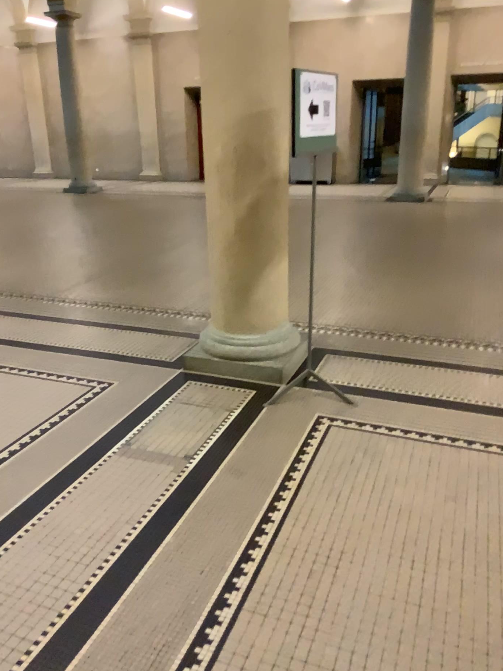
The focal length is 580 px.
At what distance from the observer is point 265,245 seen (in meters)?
3.59

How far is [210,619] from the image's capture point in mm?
1949

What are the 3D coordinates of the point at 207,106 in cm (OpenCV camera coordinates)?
(-25, -134, 337)

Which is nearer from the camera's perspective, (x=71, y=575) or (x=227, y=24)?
(x=71, y=575)

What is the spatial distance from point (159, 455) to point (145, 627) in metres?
1.07

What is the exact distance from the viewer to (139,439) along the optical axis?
10.1ft

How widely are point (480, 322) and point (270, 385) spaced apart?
202 centimetres

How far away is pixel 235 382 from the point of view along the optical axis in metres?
3.77

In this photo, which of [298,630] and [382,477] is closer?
[298,630]

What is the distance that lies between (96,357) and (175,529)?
6.78ft

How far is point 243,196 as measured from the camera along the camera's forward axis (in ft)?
11.5

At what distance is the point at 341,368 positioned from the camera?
3904 mm

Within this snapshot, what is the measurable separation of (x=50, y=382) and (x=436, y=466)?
247 centimetres

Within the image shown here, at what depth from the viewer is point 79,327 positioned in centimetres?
476

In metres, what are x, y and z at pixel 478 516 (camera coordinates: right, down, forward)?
(0.96, 0.76, 2.44)

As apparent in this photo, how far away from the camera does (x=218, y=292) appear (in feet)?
12.4

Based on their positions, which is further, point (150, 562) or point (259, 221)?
point (259, 221)

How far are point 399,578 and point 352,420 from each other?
47.4 inches

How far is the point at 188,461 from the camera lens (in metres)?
2.88

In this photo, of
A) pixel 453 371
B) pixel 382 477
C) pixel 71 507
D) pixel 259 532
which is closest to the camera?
pixel 259 532

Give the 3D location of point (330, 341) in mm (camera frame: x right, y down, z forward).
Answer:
(604, 44, 4390)

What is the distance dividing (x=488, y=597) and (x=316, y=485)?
2.81 feet

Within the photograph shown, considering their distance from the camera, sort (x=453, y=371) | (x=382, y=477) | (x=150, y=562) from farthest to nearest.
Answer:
(x=453, y=371), (x=382, y=477), (x=150, y=562)
